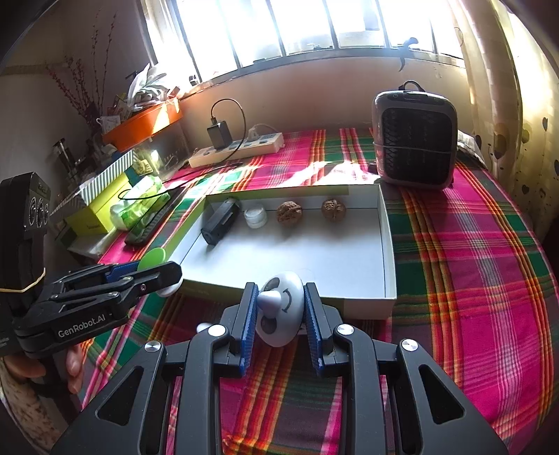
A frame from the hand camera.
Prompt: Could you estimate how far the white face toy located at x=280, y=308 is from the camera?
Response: Around 4.3 inches.

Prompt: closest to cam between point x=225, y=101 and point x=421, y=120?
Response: Point x=421, y=120.

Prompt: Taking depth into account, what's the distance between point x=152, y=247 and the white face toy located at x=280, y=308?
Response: Around 11.1 inches.

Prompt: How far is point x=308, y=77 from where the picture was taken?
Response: Around 17.5 inches.

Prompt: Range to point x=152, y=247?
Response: Around 12.0 inches.

